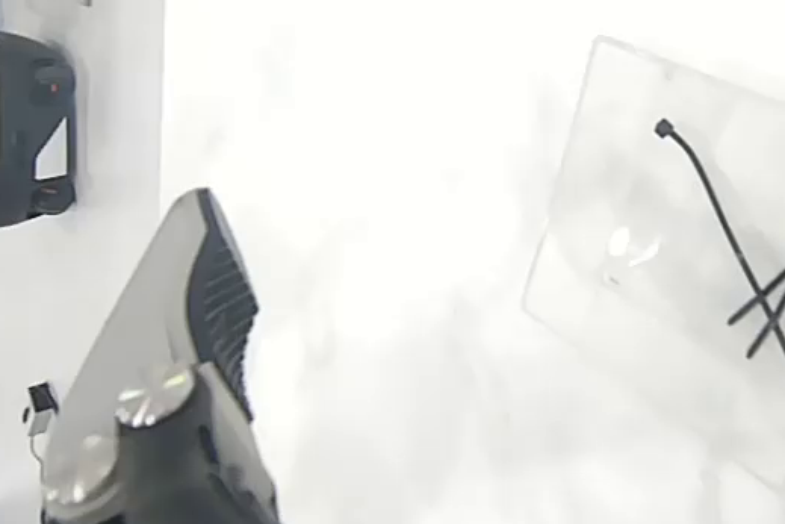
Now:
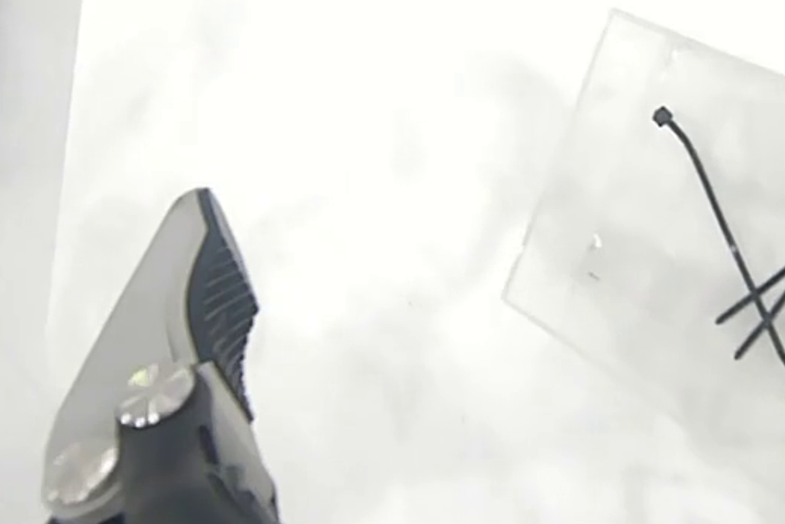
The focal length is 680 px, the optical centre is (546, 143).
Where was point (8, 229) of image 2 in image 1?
[131, 245]
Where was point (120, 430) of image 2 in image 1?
on the gripper
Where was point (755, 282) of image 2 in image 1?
[760, 284]
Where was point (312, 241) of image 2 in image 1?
[363, 256]
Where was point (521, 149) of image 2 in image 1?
[538, 163]
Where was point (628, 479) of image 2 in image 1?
[654, 475]
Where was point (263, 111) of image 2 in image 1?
[314, 137]
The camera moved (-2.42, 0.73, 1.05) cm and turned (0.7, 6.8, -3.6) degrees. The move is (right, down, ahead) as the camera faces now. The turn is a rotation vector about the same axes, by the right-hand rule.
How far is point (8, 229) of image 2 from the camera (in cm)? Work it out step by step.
In image 1: (131, 245)
Lens distortion: small
Corrected for the turn = (131, 245) rotated by (-0.7, -6.8, 3.6) degrees = (4, 231)
Parallax in x = 4 − 8 = -4 px, too small to triangulate
Depth by eye ≈ 208.6 cm
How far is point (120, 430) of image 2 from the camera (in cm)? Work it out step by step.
In image 1: it moves with the camera, so can't triangulate
Depth by eye ≈ 8.0 cm
